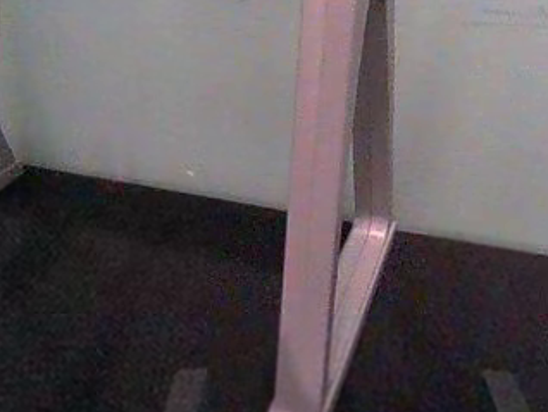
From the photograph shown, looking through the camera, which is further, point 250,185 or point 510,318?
point 250,185

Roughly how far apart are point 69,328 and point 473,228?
0.250 meters

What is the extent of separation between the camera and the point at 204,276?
406mm

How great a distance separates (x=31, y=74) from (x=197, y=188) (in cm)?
14.2

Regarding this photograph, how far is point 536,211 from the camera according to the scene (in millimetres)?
411

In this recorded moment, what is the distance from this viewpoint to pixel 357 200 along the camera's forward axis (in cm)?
40.0

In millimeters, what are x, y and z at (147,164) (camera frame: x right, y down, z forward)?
(-91, -30, 496)

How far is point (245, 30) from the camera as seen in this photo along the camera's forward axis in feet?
1.363

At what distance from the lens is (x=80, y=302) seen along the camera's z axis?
0.390 m

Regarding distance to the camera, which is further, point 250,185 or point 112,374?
point 250,185

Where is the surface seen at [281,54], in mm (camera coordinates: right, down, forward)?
(5, -94, 416)

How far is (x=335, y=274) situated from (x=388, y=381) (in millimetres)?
83

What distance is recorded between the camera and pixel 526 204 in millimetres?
410

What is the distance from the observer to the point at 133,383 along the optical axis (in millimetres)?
339

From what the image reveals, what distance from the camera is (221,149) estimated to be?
468mm

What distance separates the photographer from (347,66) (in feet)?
0.823

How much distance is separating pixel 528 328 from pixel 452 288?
0.048 m

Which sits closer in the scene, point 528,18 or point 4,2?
point 528,18

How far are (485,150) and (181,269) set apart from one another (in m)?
0.196

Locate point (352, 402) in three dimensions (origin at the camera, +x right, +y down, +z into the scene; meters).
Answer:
(0.037, 0.093, 0.324)

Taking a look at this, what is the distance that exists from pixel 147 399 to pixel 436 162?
0.713ft
